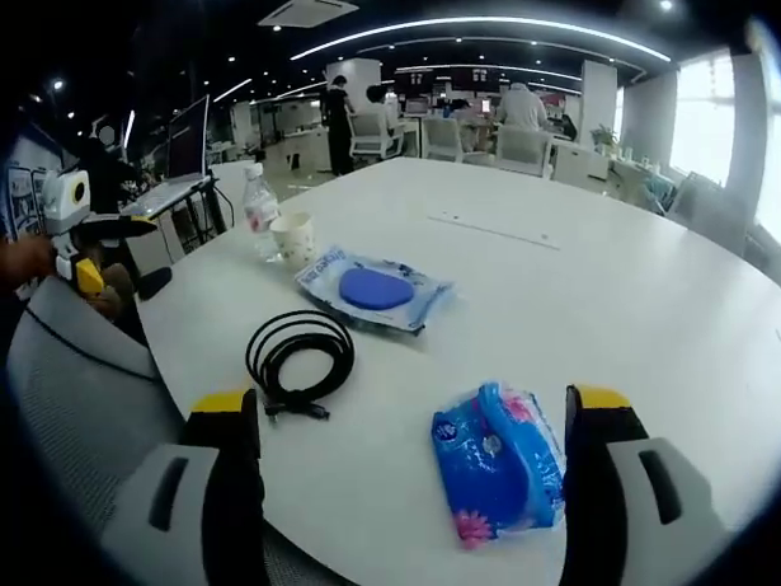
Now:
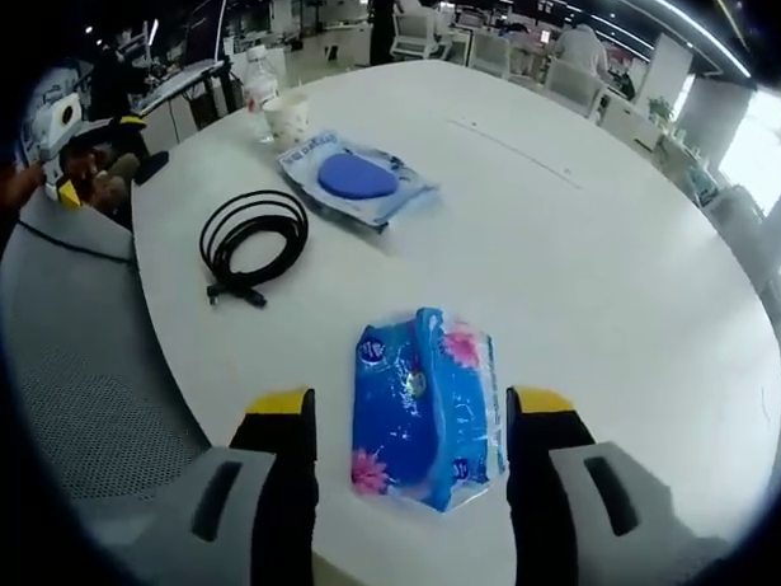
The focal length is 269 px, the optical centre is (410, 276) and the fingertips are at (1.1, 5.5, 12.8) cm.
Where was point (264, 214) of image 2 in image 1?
[301, 333]
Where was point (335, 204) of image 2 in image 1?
[367, 316]
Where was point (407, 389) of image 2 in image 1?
[483, 452]
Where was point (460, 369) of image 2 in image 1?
[520, 424]
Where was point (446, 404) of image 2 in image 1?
[523, 451]
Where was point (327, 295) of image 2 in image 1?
[386, 397]
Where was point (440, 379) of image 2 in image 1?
[512, 433]
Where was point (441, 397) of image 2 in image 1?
[518, 446]
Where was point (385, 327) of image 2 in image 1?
[451, 409]
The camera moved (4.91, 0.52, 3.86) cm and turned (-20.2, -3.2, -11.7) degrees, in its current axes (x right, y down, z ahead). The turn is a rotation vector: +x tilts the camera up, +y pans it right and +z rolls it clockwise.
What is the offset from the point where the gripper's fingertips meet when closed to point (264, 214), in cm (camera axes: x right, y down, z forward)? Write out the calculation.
Match in image 1: (301, 333)
Lens distortion: too large to triangulate
Depth: about 27.5 cm
Right of the camera: about -17.1 cm
Down from the camera: about -7.3 cm
Offset = (right, down, depth) - fingertips = (-17.1, -7.3, 27.5) - (1.1, 5.5, 12.8) = (-18.2, -12.8, 14.7) cm
Between the fingers? no
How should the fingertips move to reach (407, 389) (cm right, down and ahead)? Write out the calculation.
Match in image 1: (483, 452)
Lens distortion: too large to triangulate
Depth: about 16.3 cm
Right of the camera: about -0.2 cm
Down from the camera: about 7.3 cm
Offset = (right, down, depth) - fingertips = (-0.2, 7.3, 16.3) - (1.1, 5.5, 12.8) = (-1.3, 1.8, 3.5) cm
Between the fingers? no
